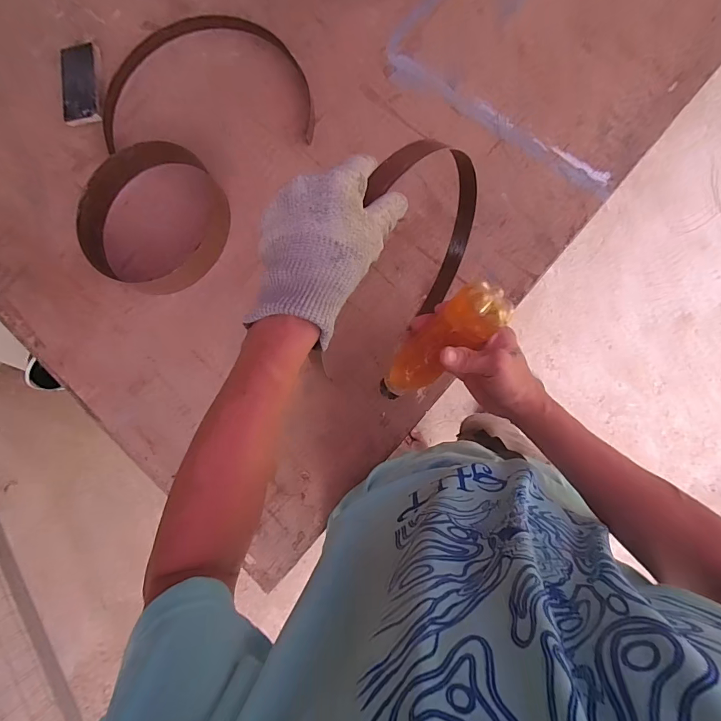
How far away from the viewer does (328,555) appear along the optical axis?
1.124ft

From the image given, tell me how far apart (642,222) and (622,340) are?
41.0 cm

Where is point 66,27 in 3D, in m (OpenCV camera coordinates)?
(-0.517, -0.586, 0.690)

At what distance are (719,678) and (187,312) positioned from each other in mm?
650

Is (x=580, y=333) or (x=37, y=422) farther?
(x=37, y=422)

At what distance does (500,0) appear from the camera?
615mm

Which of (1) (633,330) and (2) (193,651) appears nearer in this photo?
(2) (193,651)

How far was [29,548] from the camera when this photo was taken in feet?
4.22

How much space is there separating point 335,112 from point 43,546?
1.60 meters

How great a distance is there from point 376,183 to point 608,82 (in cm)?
53.1

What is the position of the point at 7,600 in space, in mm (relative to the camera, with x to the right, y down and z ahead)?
(-1075, 731, 1197)

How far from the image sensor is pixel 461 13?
2.044 feet

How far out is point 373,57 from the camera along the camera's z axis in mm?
636

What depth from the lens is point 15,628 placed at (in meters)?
1.18

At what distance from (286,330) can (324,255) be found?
2.25 inches

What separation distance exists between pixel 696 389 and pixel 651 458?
10.49 inches

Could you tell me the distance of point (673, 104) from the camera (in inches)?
22.71

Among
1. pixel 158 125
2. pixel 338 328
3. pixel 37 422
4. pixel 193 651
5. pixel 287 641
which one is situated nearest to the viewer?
pixel 193 651

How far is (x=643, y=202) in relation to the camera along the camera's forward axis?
4.353ft

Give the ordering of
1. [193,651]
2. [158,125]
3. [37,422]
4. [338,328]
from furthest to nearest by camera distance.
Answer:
[37,422], [158,125], [338,328], [193,651]

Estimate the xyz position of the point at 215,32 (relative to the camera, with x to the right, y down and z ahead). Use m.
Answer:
(-0.243, -0.549, 0.656)

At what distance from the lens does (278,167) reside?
62.0cm

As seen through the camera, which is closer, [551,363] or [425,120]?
[425,120]
